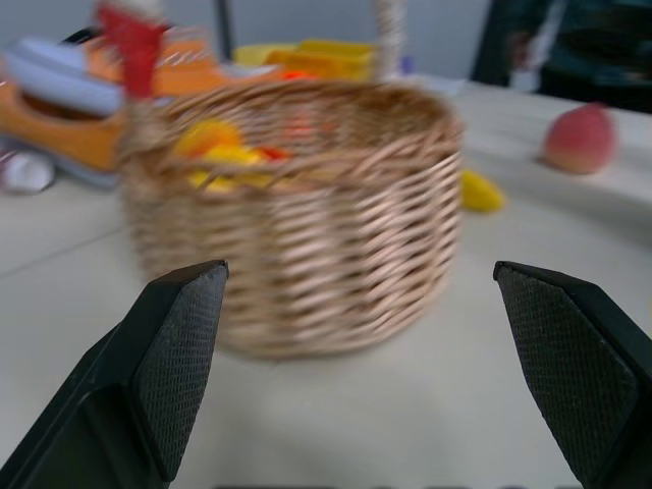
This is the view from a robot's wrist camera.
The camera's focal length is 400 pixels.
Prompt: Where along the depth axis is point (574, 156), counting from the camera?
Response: about 40.8cm

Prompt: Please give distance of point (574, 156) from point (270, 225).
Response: about 37.6cm

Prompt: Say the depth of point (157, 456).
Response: about 6.5cm

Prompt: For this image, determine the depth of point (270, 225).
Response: about 17.0cm

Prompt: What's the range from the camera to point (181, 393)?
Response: about 7.3cm

